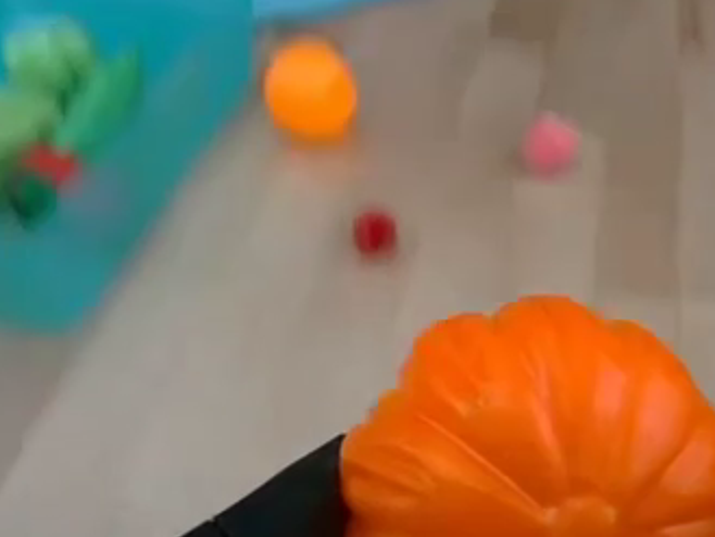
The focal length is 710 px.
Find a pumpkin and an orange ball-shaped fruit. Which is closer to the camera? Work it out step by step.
Pumpkin: pixel (542, 475), depth ≈ 8.4 cm
Orange ball-shaped fruit: pixel (309, 83), depth ≈ 39.9 cm
Compare the depths: 8.4 < 39.9
Closer to the camera: pumpkin
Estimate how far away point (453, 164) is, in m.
0.418
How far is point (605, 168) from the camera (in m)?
0.426
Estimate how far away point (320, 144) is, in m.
0.420
